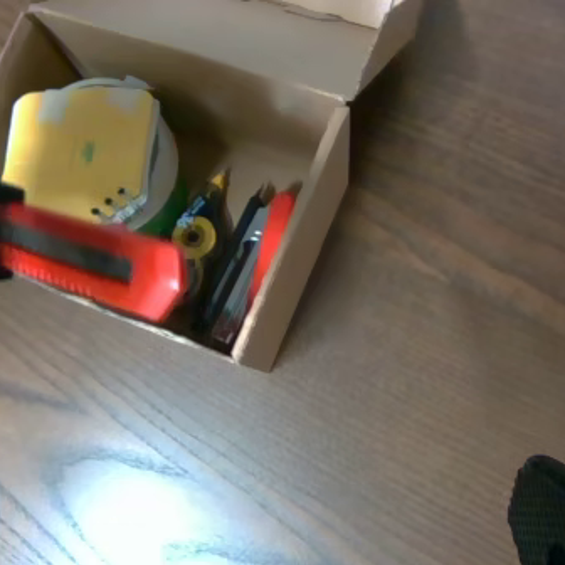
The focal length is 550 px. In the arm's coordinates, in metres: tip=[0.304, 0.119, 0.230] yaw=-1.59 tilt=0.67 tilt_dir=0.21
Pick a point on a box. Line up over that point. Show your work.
Box: pixel (256, 66)
Where the gripper would land: (319, 444)
Error right in the picture ≈ -0.023 m
Error up in the picture ≈ 0.186 m
Picture right, in the arm's axes = (cos(yaw), sin(yaw)) = (cos(-1.59), sin(-1.59)) = (-0.019, -1.000)
Picture up, in the arm's axes = (-sin(yaw), cos(yaw)) = (1.000, -0.019)
Move = error right · picture right + error up · picture up = -0.023 · (-0.019, -1.000) + 0.186 · (1.000, -0.019) = (0.186, 0.019) m
Target = tip + move = (0.304, 0.119) + (0.186, 0.019) = (0.490, 0.138) m
Length of the move = √(0.186² + 0.019²) = 0.187 m
Lined up before the move (within 0.02 m)? 0.187 ≥ 0.02, so no
